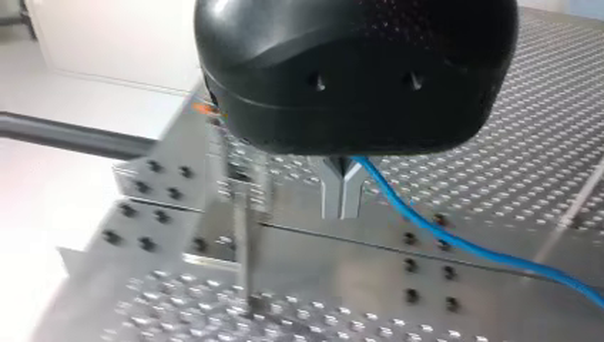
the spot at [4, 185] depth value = 51.8 in
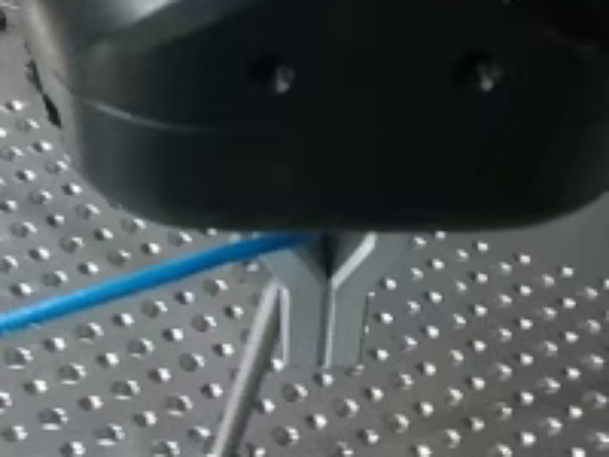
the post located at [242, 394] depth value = 11.0 in
